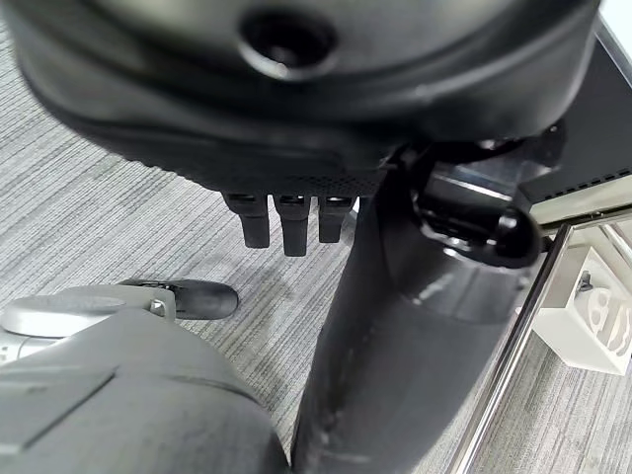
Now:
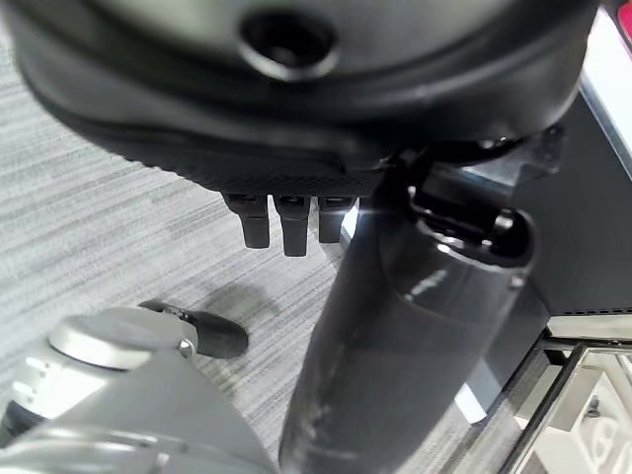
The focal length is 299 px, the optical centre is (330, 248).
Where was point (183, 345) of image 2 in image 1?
[154, 305]
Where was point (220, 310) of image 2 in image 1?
[205, 276]
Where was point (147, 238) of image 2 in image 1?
[106, 222]
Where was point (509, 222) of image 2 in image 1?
on the gripper
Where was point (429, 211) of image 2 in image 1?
on the gripper
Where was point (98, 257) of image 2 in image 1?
[63, 253]
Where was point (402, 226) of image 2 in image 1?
on the gripper
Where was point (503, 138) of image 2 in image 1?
on the gripper
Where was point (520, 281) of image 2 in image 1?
on the gripper
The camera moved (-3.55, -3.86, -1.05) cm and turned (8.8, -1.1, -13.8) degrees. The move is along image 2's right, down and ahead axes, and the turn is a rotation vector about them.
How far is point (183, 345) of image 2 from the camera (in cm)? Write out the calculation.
In image 1: (154, 305)
Lens distortion: small
Corrected for the turn = (154, 305) rotated by (-8.8, 1.1, 13.8) degrees = (142, 308)
Shift in x = 142 - 183 = -41 px
Pixels from centre = 142 - 330 = -188 px
Depth = (focal length * move right - pixels from centre * move ahead) / shift = (299 * (-3.55) - (-188) * (-1.05)) / (-41) = (-1061.45 - 197.4) / (-41) = -1258.85 / (-41) = 30.7 cm
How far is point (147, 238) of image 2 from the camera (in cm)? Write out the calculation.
In image 1: (106, 222)
Lens distortion: small
Corrected for the turn = (106, 222) rotated by (-8.8, 1.1, 13.8) degrees = (125, 217)
Shift in x = 125 - 147 = -22 px
Pixels from centre = 125 - 330 = -205 px
Depth = (focal length * move right - pixels from centre * move ahead) / shift = (299 * (-3.55) - (-205) * (-1.05)) / (-22) = (-1061.45 - 215.25) / (-22) = -1276.7 / (-22) = 58.0 cm
